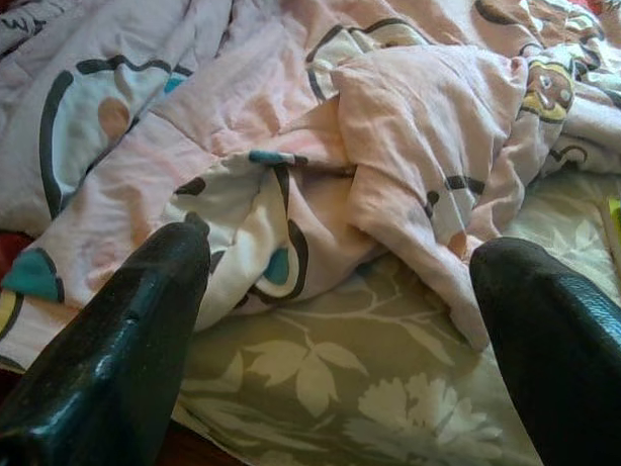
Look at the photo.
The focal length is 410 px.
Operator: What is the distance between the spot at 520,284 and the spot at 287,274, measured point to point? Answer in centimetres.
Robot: about 18.7 cm
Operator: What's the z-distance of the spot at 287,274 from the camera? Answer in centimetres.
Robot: about 25.6 cm
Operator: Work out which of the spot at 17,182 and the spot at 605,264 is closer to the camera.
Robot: the spot at 17,182
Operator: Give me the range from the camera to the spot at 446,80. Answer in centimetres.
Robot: about 29.1 cm
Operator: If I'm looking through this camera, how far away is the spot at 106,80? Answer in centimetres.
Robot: about 30.5 cm
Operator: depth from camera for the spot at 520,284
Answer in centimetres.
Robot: about 7.8 cm
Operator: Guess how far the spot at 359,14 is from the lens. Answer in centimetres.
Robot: about 47.8 cm
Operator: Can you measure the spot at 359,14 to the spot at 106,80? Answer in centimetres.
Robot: about 30.9 cm
